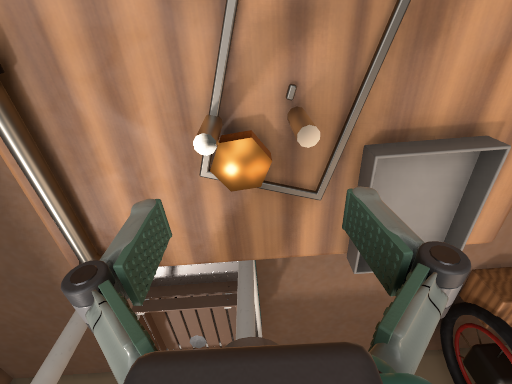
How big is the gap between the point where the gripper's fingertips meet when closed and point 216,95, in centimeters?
11.1

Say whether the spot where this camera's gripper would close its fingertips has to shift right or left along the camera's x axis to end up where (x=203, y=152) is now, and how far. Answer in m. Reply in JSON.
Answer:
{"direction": "left", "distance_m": 0.037}

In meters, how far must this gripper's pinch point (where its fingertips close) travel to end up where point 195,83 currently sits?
0.124

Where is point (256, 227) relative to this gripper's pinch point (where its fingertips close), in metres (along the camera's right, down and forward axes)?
(-0.001, 0.028, 0.143)

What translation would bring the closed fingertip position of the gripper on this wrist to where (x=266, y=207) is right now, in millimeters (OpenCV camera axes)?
(10, 6, 129)

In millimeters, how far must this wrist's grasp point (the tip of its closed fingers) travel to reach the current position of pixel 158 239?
51

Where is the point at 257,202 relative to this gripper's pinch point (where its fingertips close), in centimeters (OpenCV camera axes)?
(0.0, 0.1, 12.6)

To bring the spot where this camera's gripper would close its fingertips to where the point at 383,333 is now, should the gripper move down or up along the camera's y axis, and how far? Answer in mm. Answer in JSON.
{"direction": "down", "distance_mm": 28}

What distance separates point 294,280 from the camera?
1489mm

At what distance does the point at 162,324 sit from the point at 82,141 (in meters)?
1.257

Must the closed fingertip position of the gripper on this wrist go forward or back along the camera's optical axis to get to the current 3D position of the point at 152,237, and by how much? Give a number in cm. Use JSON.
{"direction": "back", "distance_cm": 1.8}

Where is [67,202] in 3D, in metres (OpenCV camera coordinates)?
(-0.178, 0.010, 0.246)

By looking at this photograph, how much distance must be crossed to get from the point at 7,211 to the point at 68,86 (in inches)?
55.27

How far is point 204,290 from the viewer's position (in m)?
1.088

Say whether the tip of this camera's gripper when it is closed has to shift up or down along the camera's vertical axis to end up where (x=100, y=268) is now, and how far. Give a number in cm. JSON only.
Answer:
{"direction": "down", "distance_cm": 1.7}

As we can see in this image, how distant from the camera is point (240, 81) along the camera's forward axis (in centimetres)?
20.2

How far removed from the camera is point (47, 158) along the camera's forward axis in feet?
0.757

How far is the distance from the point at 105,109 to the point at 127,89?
2.6 centimetres

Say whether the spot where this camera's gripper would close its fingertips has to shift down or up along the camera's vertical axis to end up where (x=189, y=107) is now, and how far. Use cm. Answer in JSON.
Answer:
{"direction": "up", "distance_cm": 7.8}

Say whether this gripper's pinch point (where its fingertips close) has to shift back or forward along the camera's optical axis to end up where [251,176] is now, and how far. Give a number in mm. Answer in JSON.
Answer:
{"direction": "forward", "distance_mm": 76}
